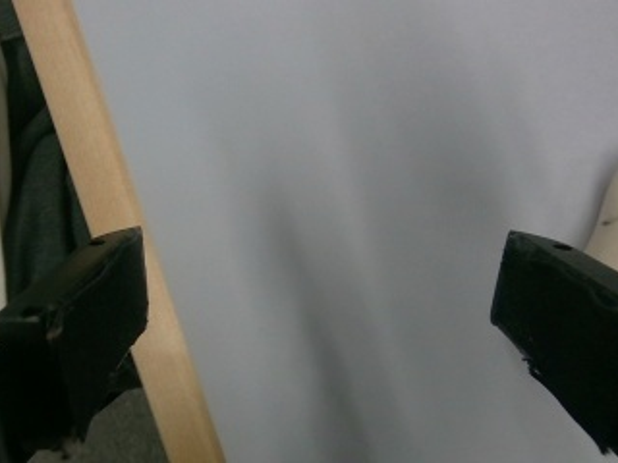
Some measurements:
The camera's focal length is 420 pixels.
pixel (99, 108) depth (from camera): 199 mm
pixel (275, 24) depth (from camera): 187 mm
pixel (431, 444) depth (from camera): 192 mm
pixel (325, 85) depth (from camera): 188 mm
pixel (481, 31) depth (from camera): 192 mm
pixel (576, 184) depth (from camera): 195 mm
